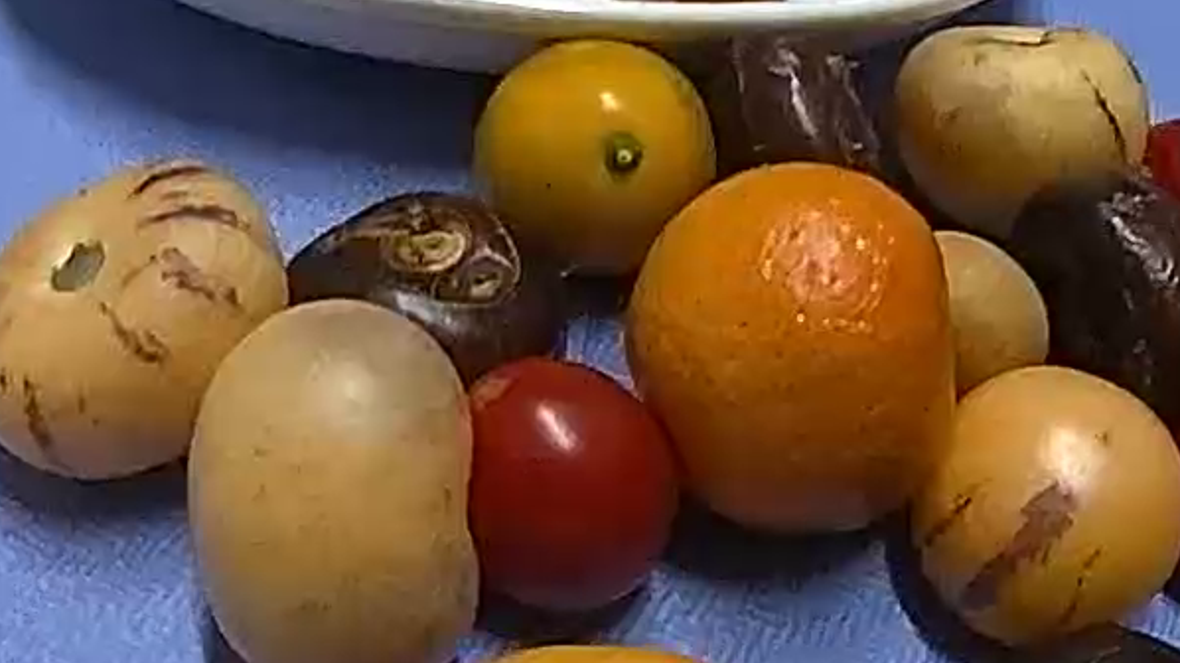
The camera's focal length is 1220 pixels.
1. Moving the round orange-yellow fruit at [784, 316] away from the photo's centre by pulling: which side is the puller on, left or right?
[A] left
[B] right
B
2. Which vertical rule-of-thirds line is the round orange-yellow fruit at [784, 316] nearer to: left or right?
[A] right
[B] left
A
